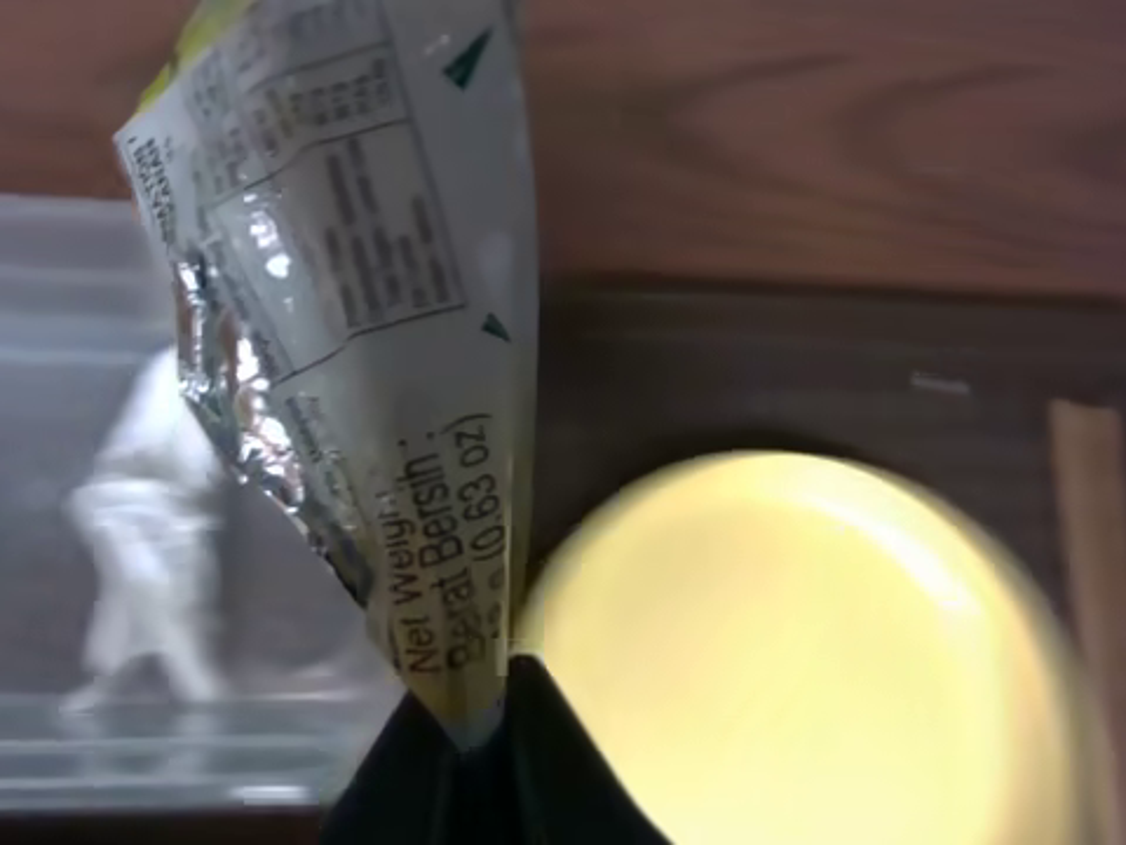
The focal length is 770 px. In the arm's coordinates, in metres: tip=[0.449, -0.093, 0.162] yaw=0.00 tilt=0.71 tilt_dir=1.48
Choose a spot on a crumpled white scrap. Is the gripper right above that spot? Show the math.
Crumpled white scrap: pixel (141, 552)
Going straight down, the gripper lands at: (468, 694)
Error right in the image ≈ -0.095 m
Error up in the image ≈ 0.029 m
Image right, in the arm's axes = (cos(yaw), sin(yaw)) = (cos(0.00), sin(0.00)) = (1.000, 0.000)
Image up, in the arm's axes = (-sin(yaw), cos(yaw)) = (0.000, 1.000)
Move = error right * image right + error up * image up = -0.095 * (1.000, 0.000) + 0.029 * (0.000, 1.000) = (-0.095, 0.029) m
New position = tip + move = (0.449, -0.093) + (-0.095, 0.029) = (0.354, -0.064) m
Length of the move = sqrt((-0.095)^2 + 0.029^2) = 0.099 m
Lined up (within 0.02 m)? 0.099 >= 0.02, so no
